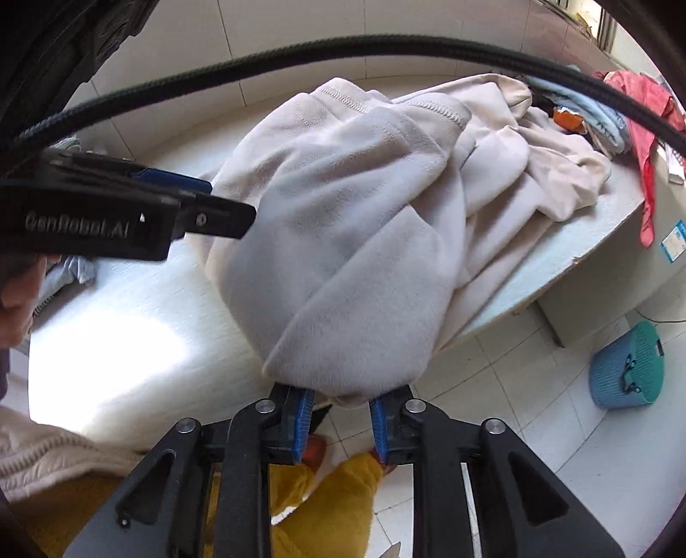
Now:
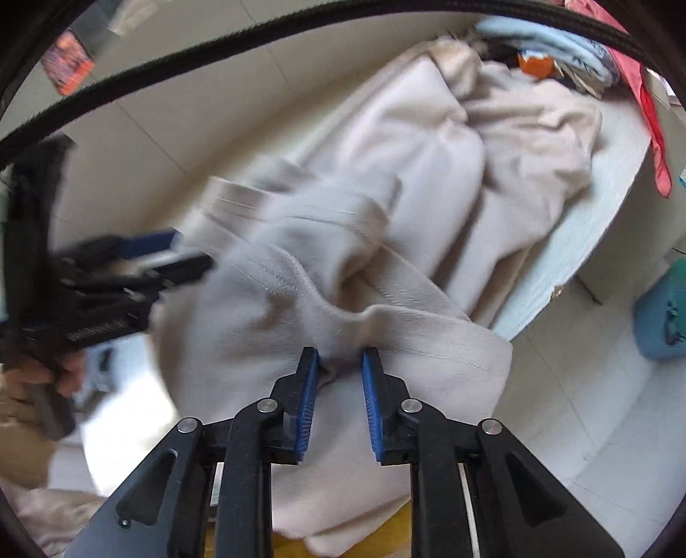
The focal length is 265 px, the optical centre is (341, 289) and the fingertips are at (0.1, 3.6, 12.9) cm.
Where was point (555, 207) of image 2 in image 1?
[569, 208]
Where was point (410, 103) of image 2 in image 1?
[480, 103]
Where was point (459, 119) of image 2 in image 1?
[513, 128]
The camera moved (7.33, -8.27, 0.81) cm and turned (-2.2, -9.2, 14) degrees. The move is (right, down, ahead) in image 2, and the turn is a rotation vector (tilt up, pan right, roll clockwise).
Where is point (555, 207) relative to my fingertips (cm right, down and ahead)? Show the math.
Match in image 1: (569, 208)
Lens distortion: too large to triangulate
Depth ≈ 12.0 cm
Right of the camera ≈ 13.6 cm
Down from the camera ≈ -5.2 cm
Offset = (right, down, depth) - fingertips = (13.6, -5.2, 12.0) - (0.1, 3.6, 12.9) = (13.5, -8.8, -0.9) cm
Between the fingers? no
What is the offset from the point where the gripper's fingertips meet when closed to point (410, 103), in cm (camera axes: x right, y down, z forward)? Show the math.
Match in image 1: (480, 103)
Lens distortion: too large to triangulate
Depth ≈ 15.0 cm
Right of the camera ≈ 4.9 cm
Down from the camera ≈ -13.3 cm
Offset = (right, down, depth) - fingertips = (4.9, -13.3, 15.0) - (0.1, 3.6, 12.9) = (4.8, -16.9, 2.1) cm
Between the fingers? no
